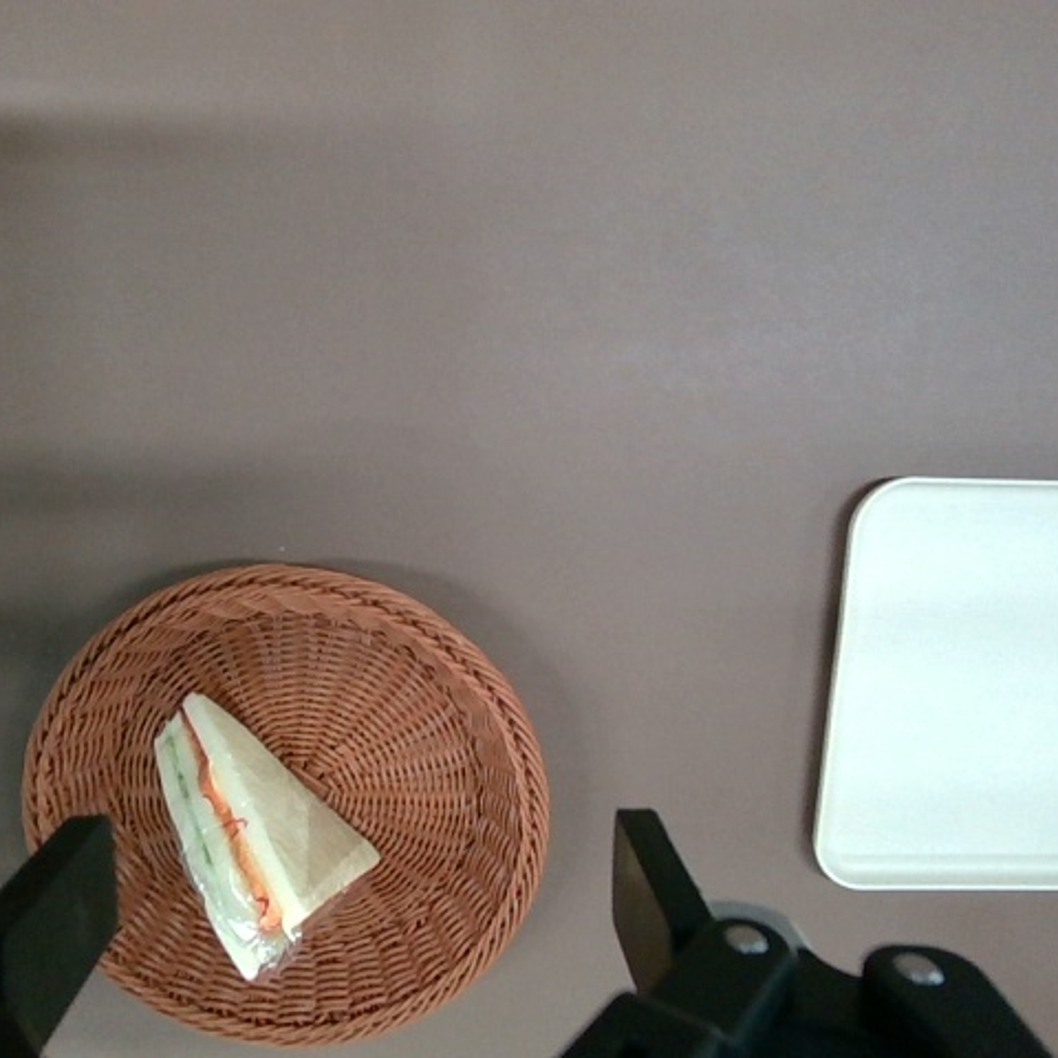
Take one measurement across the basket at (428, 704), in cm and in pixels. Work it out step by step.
Real span ~ 29.4 cm
Opposite edges: (162, 590), (420, 1014)
Span in the image = sqrt((420 - 162)**2 + (1014 - 590)**2) = 496 px
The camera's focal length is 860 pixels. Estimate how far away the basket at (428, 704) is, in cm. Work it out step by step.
Distance from the camera = focal length * real span / span in the image = 860 * 29.4 / 496 = 51.0 cm
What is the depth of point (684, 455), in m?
0.501
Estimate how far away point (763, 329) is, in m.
0.488
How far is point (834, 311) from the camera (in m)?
0.487
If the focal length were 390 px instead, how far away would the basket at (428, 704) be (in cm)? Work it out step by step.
Distance from the camera = focal length * real span / span in the image = 390 * 29.4 / 496 = 23.1 cm
